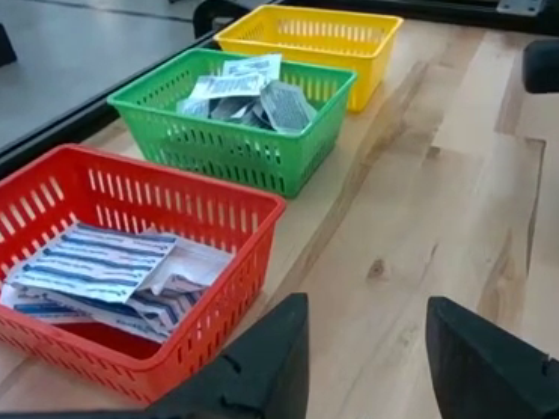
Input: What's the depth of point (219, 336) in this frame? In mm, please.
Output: Approx. 239 millimetres.
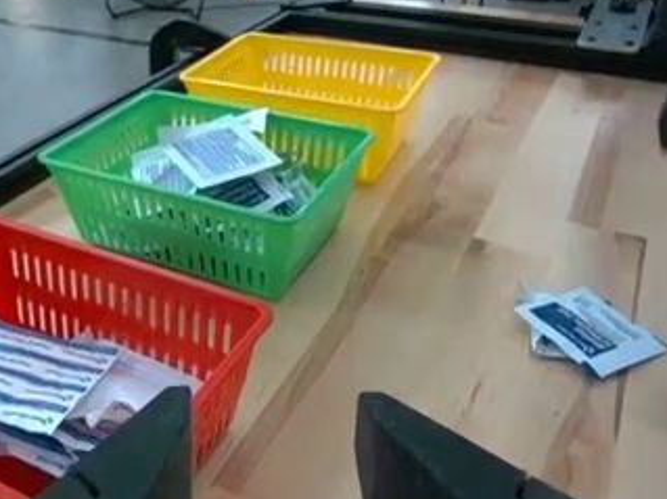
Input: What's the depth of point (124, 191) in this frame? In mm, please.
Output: Approx. 330 millimetres.
